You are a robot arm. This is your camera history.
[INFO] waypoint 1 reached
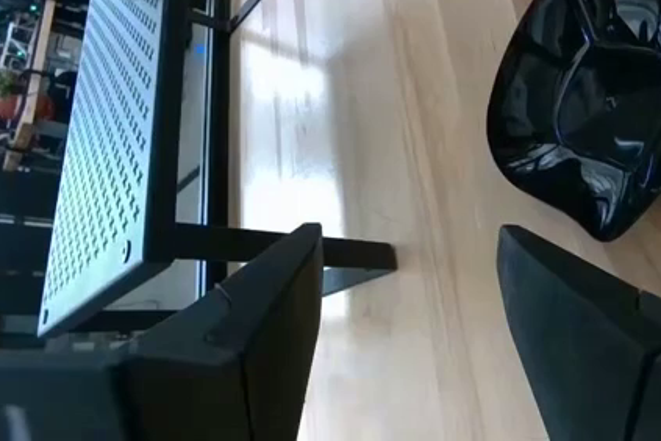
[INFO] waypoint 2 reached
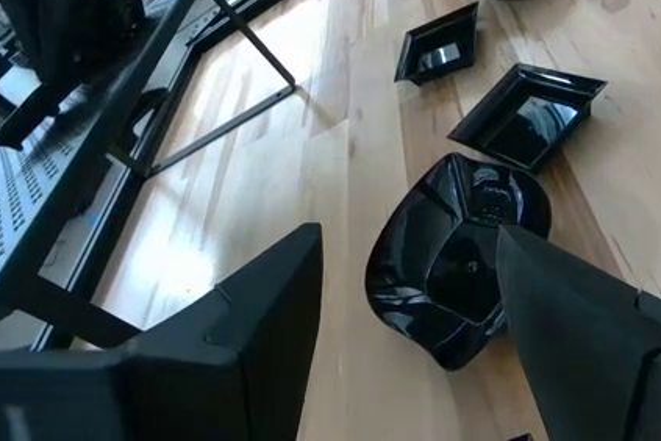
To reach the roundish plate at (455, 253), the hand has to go right.
